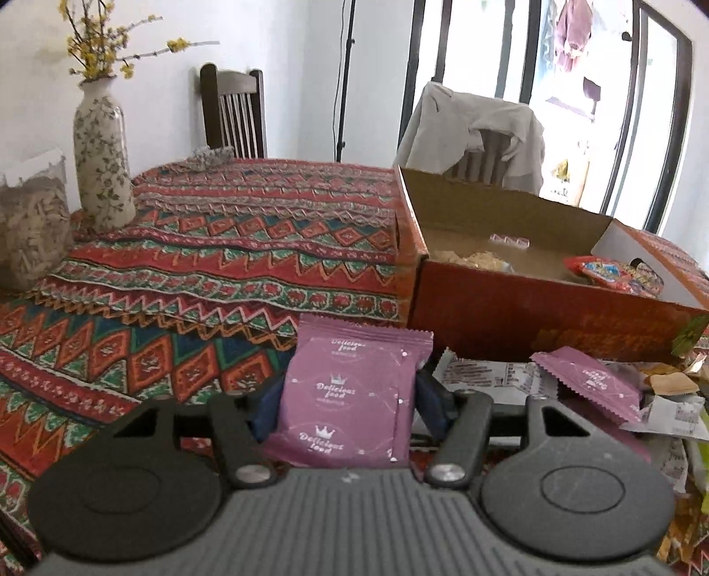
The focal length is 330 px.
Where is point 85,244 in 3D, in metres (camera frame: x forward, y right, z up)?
(0.293, -0.315, 0.053)

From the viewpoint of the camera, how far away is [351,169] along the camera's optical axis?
0.610m

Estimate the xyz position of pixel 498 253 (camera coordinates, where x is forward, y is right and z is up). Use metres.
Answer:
(0.364, 0.169, 0.041)

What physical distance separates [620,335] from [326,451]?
9.08 inches

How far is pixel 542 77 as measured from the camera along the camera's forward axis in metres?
1.875

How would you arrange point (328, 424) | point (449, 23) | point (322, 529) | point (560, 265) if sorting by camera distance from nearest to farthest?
point (322, 529) < point (328, 424) < point (560, 265) < point (449, 23)

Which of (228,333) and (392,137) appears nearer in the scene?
(228,333)

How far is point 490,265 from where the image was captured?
290 mm

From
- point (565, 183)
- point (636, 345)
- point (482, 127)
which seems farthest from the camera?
point (565, 183)

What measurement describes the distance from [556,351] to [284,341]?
176mm

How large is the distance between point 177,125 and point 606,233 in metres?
0.850

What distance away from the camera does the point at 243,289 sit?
0.255 m

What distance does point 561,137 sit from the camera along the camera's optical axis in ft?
10.007

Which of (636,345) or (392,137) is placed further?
(392,137)

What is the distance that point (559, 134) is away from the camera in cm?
303.3

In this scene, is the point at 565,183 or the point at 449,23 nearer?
the point at 449,23

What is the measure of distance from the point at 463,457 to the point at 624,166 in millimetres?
2810

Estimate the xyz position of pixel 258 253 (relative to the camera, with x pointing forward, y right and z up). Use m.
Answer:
(0.305, -0.090, 0.033)

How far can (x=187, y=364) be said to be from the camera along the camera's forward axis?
184 millimetres

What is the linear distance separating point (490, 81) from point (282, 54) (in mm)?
1299

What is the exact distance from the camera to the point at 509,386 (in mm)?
159

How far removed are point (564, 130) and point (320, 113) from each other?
3.077 meters

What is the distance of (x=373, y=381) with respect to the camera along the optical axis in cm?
12.9
